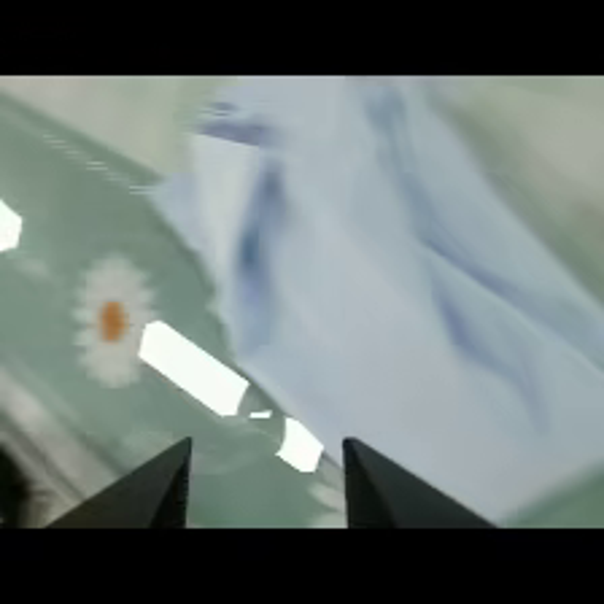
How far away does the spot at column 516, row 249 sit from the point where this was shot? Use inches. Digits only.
12.3
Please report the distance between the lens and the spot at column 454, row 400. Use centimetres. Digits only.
35.4
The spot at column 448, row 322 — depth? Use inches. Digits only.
13.6
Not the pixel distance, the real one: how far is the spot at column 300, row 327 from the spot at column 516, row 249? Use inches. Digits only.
6.0
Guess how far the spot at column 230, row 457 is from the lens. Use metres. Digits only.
0.502
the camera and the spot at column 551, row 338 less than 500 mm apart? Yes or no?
Yes.
